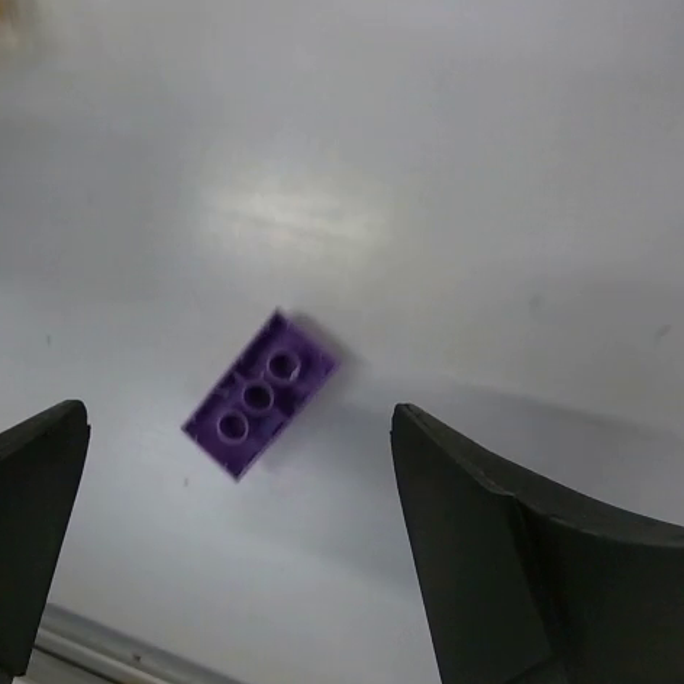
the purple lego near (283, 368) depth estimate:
21.8 centimeters.
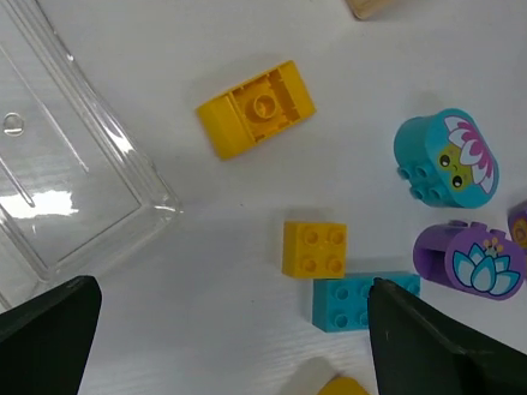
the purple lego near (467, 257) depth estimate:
28.2 centimeters.
